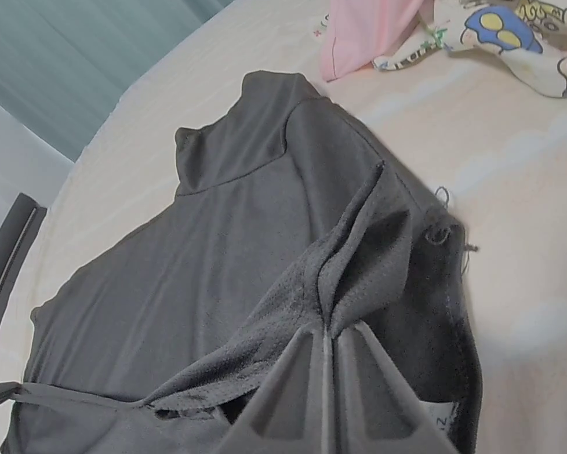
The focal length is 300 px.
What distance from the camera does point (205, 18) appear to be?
51.34 inches

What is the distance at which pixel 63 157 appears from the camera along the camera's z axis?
2279 mm

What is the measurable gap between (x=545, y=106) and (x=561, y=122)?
0.014 m

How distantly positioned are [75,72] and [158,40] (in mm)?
709

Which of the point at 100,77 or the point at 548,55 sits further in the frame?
the point at 100,77

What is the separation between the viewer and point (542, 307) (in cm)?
8.9

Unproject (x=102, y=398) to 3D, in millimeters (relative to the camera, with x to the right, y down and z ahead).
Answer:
(-149, 144, 220)

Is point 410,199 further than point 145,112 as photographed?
No

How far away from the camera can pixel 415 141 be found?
15.7 cm

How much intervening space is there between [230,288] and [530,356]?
159 millimetres

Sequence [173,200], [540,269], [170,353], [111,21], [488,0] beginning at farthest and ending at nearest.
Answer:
1. [111,21]
2. [173,200]
3. [170,353]
4. [488,0]
5. [540,269]

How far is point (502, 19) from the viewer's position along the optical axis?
0.370 feet

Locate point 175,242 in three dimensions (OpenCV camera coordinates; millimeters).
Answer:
(-93, 15, 260)

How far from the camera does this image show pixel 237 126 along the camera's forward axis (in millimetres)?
288

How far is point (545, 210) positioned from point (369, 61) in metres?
0.170

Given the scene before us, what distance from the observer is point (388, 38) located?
0.180 m

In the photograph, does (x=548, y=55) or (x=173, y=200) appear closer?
(x=548, y=55)

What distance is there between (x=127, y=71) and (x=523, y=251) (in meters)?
2.084

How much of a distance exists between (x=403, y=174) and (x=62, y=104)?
2.536 metres

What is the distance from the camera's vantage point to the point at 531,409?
7.8 centimetres

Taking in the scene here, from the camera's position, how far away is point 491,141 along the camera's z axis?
0.127m

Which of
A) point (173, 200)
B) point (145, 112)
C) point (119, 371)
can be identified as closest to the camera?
point (119, 371)

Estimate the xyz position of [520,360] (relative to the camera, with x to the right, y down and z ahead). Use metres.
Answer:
(0.083, 0.053, 0.087)
